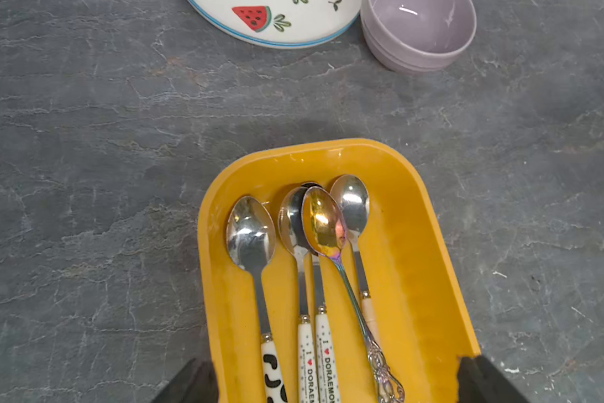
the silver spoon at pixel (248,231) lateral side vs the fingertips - Left
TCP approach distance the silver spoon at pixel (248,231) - 6.6in
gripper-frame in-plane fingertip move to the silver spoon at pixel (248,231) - Left by 2.6in, down by 3.3in
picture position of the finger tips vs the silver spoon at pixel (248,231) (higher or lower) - Lower
